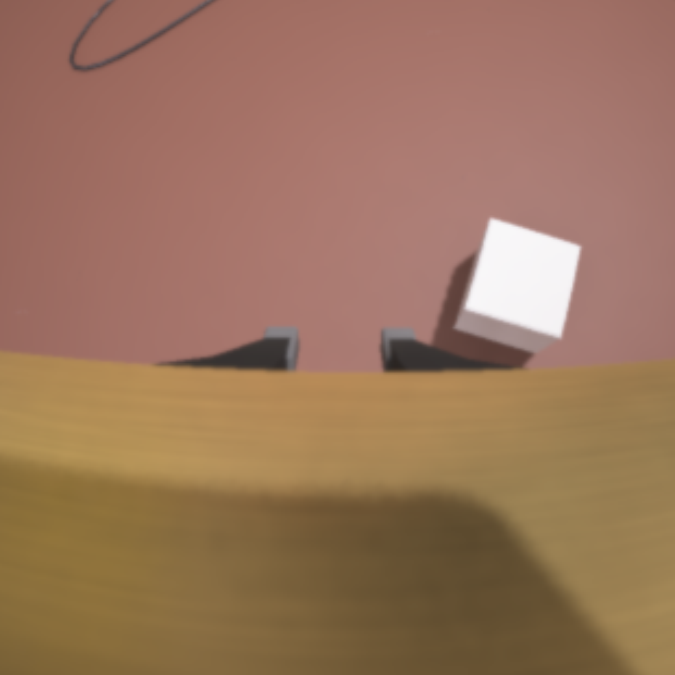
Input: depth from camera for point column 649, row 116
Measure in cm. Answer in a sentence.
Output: The distance between the lens and point column 649, row 116 is 31.0 cm.
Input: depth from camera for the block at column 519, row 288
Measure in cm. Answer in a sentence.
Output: The distance between the lens and the block at column 519, row 288 is 24.9 cm.
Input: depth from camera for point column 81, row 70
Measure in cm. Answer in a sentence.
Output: The distance between the lens and point column 81, row 70 is 36.7 cm.
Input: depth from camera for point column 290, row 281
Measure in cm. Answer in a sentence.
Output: The distance between the lens and point column 290, row 281 is 31.4 cm.
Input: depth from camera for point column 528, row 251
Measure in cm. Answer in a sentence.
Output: The distance between the lens and point column 528, row 251 is 25.2 cm.
